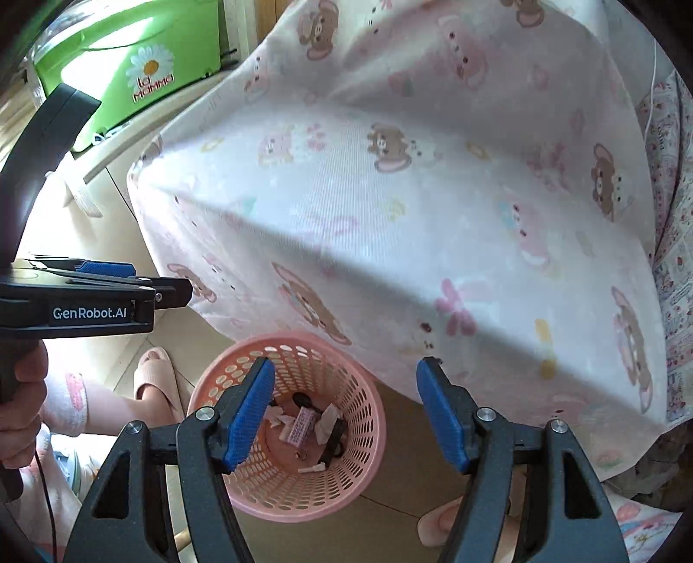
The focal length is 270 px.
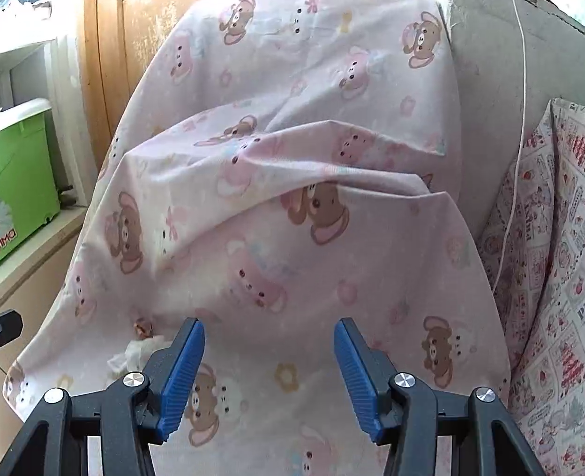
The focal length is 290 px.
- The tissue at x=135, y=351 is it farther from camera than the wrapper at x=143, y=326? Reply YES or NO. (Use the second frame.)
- NO
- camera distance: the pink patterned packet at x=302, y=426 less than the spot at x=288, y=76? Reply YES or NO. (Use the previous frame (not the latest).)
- NO
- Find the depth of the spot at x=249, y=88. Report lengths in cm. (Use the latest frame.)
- 37.3 centimeters
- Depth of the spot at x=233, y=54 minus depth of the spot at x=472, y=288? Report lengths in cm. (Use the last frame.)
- 11.3 centimeters
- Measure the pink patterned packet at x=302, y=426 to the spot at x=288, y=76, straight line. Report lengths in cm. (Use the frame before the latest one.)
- 53.1 centimeters
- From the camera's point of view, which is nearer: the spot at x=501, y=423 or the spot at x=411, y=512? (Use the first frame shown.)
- The spot at x=501, y=423
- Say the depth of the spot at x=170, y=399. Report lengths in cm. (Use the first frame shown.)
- 43.4 centimeters
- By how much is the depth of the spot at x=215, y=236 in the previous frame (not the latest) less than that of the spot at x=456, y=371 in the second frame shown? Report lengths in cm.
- 8.9 centimeters
